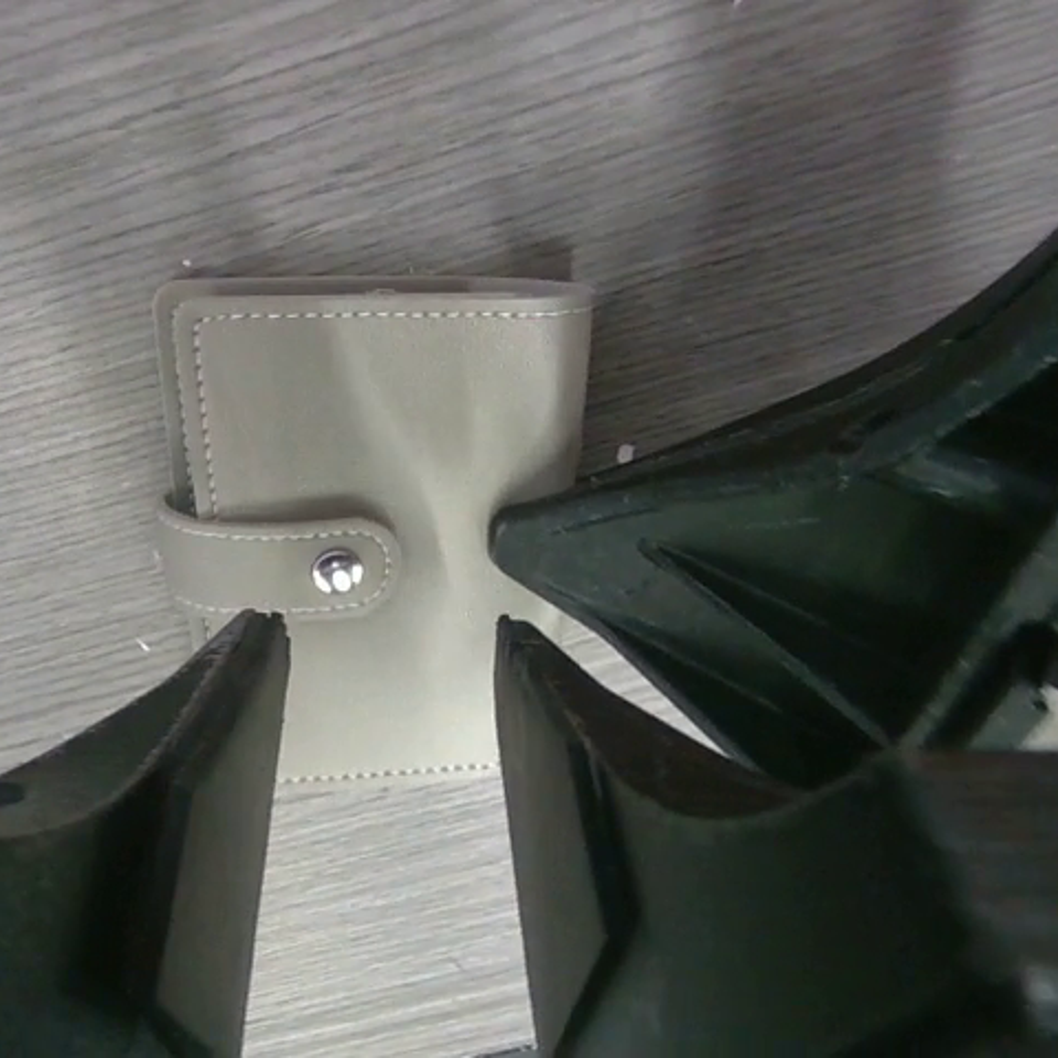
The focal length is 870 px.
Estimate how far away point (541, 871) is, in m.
0.100
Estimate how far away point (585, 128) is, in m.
0.154
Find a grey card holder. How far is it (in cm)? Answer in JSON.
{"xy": [355, 419], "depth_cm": 16.2}
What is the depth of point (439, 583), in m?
0.176
